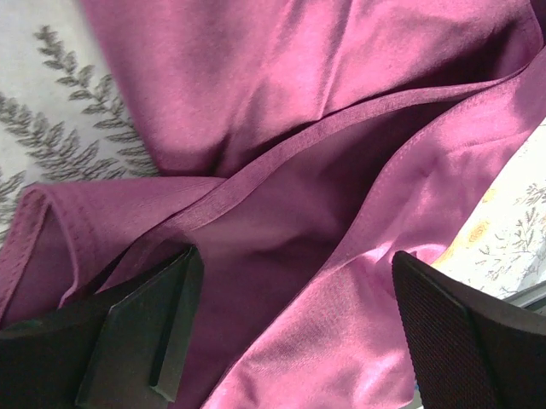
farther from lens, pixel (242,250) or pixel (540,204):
Pixel (540,204).
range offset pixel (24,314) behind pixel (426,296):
2.8 centimeters.
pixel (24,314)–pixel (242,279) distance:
7.8 centimeters.
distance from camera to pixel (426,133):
15.9 centimeters.
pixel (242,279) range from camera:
15.9 centimeters.
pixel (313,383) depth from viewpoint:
16.8 centimeters.
